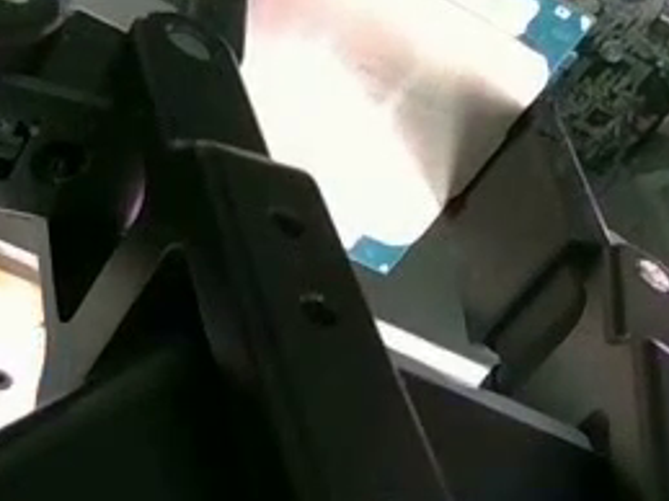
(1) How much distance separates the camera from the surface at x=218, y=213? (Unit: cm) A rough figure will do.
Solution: 9 cm
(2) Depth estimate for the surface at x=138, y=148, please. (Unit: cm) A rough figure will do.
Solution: 10 cm
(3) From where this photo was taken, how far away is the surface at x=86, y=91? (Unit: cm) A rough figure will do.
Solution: 11 cm
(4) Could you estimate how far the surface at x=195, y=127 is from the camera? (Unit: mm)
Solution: 97 mm
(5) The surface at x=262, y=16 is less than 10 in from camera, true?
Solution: yes
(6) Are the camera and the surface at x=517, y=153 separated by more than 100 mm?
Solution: yes
